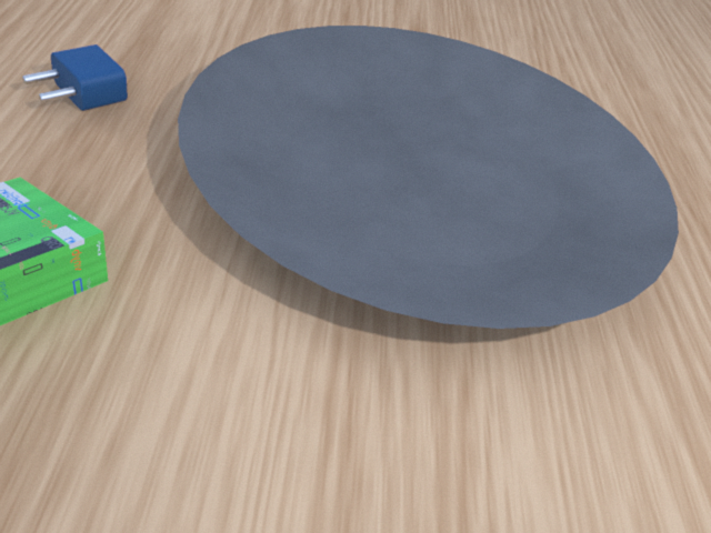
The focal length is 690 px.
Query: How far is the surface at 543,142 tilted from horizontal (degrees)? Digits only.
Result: 18
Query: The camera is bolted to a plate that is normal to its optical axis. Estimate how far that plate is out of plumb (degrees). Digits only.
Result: 43
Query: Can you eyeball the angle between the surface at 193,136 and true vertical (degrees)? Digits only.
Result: 69
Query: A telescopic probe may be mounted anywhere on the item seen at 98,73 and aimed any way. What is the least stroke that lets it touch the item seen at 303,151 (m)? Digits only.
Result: 0.036
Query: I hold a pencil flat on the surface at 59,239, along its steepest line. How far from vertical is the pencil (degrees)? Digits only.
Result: 72
